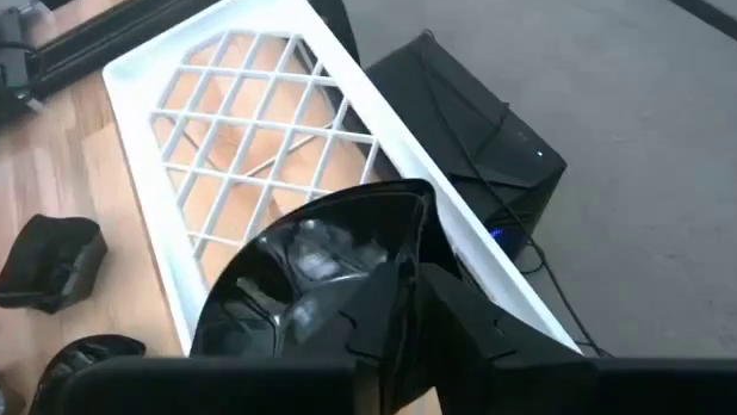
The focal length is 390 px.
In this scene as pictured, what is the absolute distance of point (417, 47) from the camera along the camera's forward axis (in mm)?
879

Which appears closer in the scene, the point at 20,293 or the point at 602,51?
the point at 20,293

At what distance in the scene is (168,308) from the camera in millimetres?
345

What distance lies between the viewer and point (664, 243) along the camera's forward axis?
3.440 ft

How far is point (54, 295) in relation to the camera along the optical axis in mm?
335

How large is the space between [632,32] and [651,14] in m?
0.099

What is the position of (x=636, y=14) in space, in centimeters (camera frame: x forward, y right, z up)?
(134.5, 93.6, 67.3)

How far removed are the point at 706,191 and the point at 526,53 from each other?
0.705 meters

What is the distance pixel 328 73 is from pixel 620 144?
1246 mm

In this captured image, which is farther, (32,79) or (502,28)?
(502,28)

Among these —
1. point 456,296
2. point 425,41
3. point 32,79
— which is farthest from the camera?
point 425,41

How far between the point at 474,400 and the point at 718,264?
1.306 metres

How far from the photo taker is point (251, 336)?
0.480ft

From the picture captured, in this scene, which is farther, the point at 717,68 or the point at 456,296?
the point at 717,68

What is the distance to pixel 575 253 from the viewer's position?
3.545ft

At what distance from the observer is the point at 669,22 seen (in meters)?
1.306

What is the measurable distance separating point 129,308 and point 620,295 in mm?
1119

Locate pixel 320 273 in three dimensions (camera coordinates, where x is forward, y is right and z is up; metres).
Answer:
(0.151, -0.019, -0.026)

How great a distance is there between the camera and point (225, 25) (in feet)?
0.857

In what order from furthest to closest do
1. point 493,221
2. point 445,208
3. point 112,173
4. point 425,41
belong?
point 425,41 > point 493,221 > point 112,173 > point 445,208

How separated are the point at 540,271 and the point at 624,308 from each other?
221mm

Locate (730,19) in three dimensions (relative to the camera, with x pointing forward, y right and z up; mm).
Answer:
(1260, 1180, 612)

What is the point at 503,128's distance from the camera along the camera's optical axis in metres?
0.755
